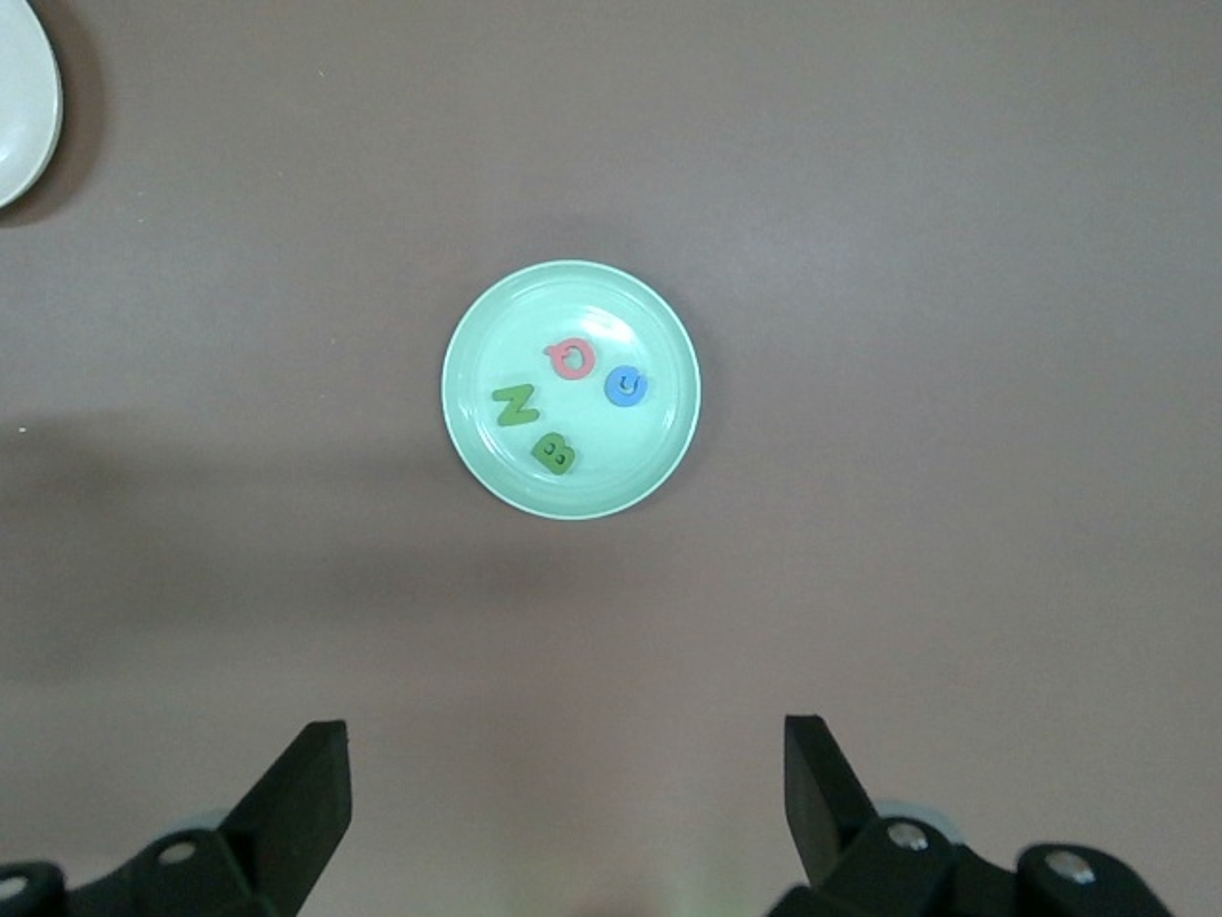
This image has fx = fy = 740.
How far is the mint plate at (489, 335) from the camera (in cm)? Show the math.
True size ≈ 20.0 cm
Edge pixels: (442, 390), (701, 390)
Size in pixels = 701 − 442 = 259 px
Depth = focal length × true size / size in pixels = 740 × 20.0 / 259 = 57.1 cm
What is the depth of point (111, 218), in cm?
57.6
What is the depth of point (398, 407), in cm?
59.4
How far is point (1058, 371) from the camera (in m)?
0.577
